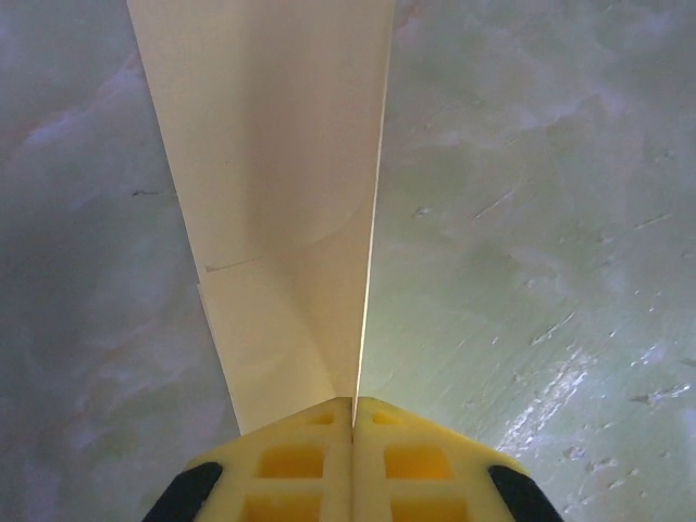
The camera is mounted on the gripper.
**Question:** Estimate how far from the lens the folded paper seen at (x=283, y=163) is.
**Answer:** 12.0 cm

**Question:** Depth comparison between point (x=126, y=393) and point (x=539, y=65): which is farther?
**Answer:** point (x=539, y=65)

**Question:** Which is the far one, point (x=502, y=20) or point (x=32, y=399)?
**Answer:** point (x=502, y=20)

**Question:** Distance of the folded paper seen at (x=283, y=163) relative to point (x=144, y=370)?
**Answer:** 6.5 cm

